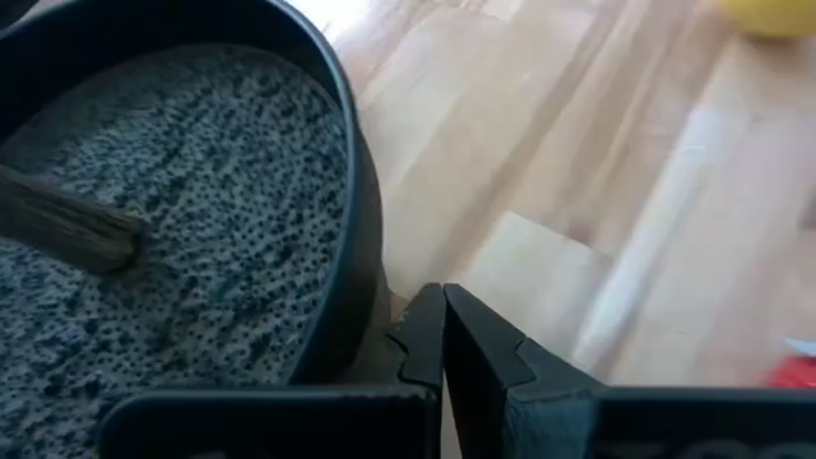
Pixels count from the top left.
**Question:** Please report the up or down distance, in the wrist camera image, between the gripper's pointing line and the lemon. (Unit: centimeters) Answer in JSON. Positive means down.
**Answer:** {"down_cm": -7.7}

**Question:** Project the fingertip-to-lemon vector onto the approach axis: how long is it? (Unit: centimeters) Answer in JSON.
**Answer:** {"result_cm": 7.6}

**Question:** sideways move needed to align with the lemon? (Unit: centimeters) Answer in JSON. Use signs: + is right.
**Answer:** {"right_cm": 13.3}

